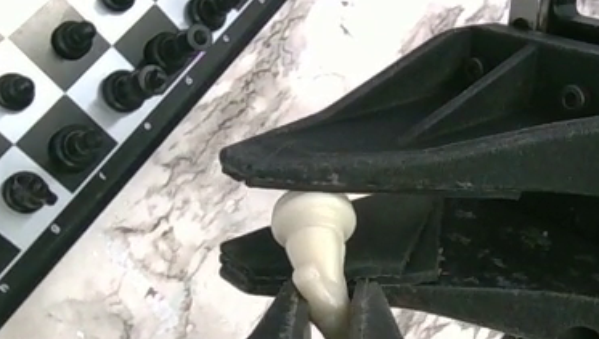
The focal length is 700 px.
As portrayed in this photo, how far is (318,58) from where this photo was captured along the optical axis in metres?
0.420

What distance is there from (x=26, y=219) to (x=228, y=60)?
0.127 meters

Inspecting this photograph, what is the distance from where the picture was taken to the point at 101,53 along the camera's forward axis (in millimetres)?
330

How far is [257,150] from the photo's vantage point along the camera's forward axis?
14.9 cm

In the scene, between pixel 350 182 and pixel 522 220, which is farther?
pixel 522 220

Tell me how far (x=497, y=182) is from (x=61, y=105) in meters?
0.233

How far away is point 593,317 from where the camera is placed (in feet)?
0.470

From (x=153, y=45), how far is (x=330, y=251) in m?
0.226

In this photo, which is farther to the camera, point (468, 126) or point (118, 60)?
point (118, 60)

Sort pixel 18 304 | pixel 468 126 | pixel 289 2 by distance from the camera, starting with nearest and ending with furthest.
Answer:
pixel 468 126 → pixel 18 304 → pixel 289 2

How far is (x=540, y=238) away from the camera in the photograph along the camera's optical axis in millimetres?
158

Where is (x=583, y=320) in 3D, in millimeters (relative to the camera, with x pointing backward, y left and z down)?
(-144, -62, 33)

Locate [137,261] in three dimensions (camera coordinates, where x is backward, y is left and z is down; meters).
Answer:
(-0.350, 0.079, 0.046)

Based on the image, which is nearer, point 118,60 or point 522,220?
point 522,220

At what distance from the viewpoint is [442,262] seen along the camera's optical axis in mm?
151

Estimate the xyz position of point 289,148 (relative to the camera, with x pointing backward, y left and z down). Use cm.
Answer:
(-14.9, 0.2, -0.4)

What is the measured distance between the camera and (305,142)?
152mm

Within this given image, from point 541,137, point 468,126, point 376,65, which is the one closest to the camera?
point 541,137

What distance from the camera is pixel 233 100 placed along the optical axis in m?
0.386

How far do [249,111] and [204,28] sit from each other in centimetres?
5.6

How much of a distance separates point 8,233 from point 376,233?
0.201m

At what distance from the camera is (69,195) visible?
1.041 feet
